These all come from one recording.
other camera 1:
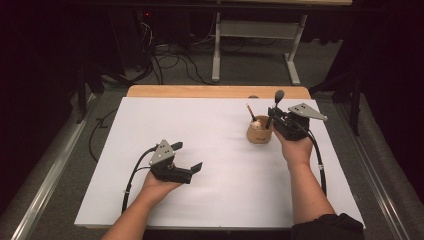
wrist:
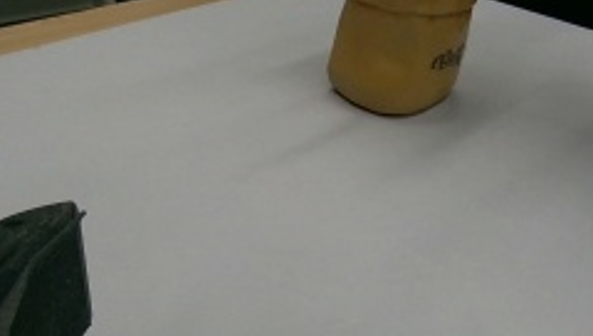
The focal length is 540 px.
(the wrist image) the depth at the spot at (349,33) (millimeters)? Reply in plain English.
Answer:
Maybe 308 mm.
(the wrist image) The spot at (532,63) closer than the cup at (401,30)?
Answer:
no
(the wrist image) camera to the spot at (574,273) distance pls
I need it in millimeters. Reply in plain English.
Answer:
Somewhere near 221 mm.
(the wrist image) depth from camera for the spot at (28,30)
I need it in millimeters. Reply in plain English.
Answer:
It's about 433 mm away.
